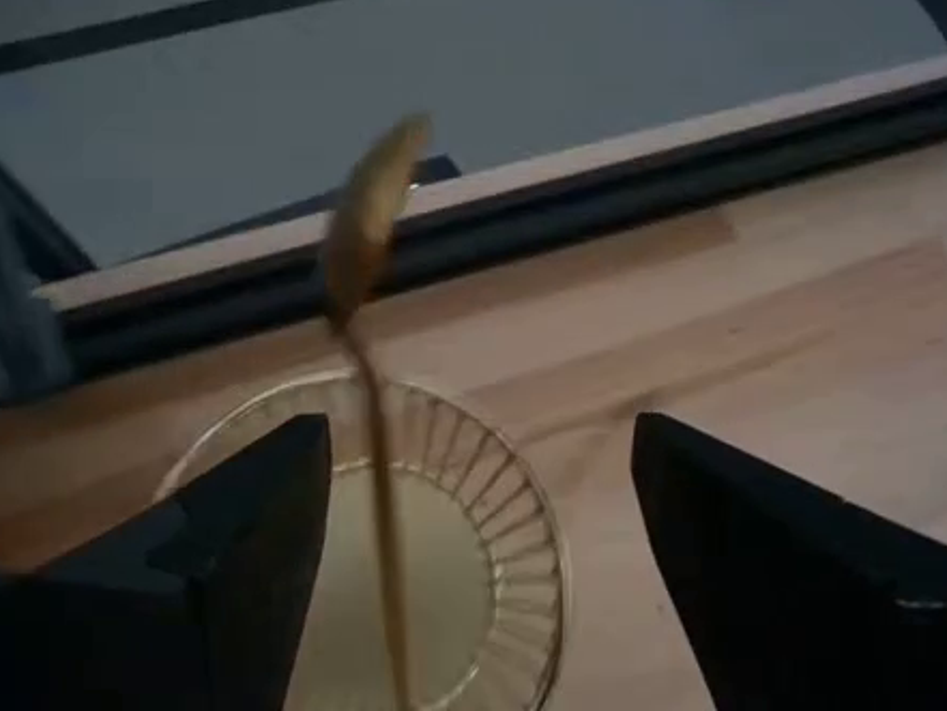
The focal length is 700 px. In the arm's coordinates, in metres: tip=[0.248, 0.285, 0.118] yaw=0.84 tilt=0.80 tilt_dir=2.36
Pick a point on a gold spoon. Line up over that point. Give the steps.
Gold spoon: pixel (381, 175)
Where the gripper would land: (449, 559)
Error right in the image ≈ -0.018 m
Error up in the image ≈ 0.041 m
Image right, in the arm's axes = (cos(yaw), sin(yaw)) = (cos(0.84), sin(0.84)) = (0.667, 0.745)
Image up, in the arm's axes = (-sin(yaw), cos(yaw)) = (-0.745, 0.667)
Move = error right · image right + error up · image up = -0.018 · (0.667, 0.745) + 0.041 · (-0.745, 0.667) = (-0.043, 0.014) m
New position = tip + move = (0.248, 0.285) + (-0.043, 0.014) = (0.205, 0.299) m
Distance to move = √((-0.043)² + 0.014²) = 0.045 m
Lined up already (within 0.02 m)? 0.045 ≥ 0.02, so no
